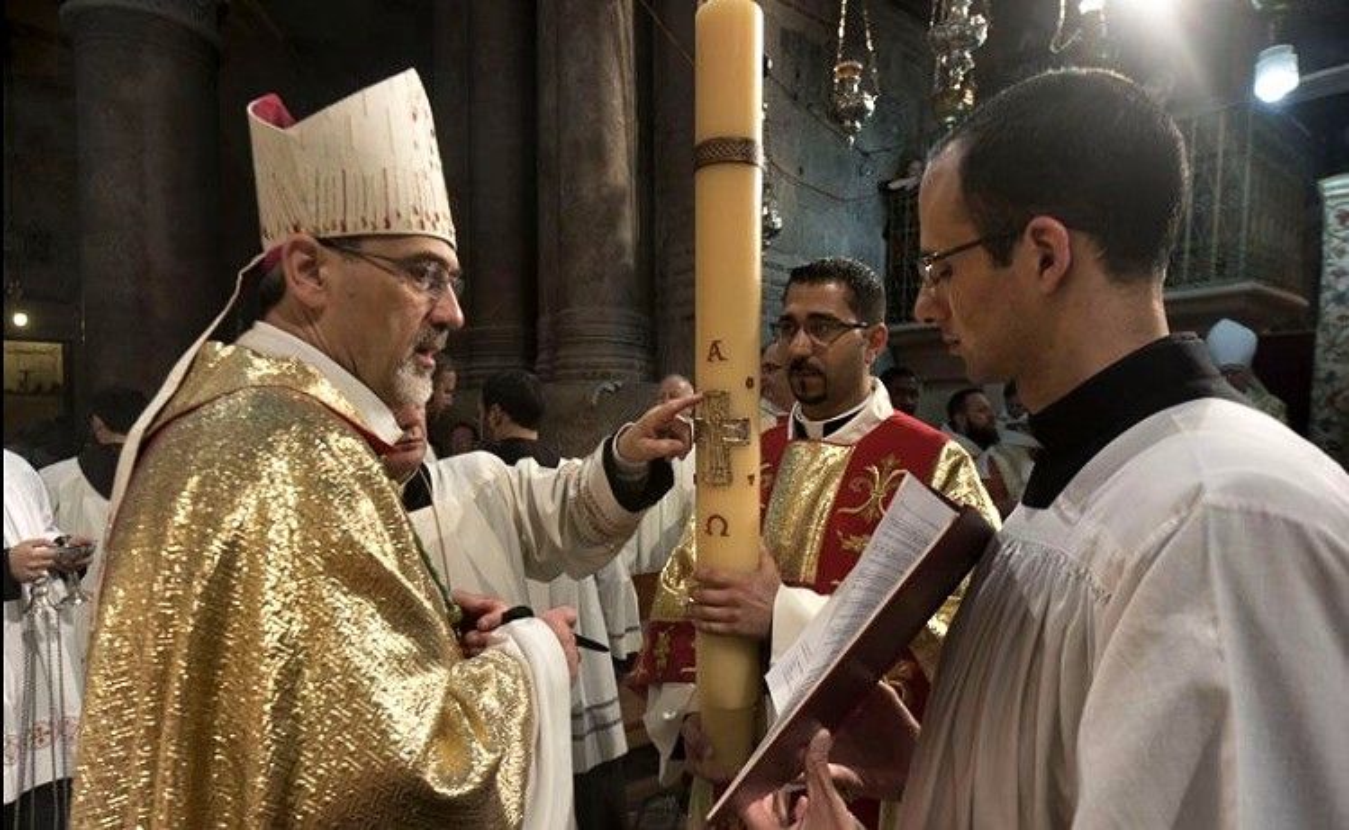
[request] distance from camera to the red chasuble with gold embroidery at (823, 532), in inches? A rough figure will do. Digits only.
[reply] 59
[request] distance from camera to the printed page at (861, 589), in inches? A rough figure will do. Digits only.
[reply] 33
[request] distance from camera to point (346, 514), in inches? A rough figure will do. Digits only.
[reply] 33
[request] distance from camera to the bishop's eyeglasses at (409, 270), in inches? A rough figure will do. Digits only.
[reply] 41
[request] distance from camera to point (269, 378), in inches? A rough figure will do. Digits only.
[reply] 36
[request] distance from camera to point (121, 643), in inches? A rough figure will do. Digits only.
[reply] 31
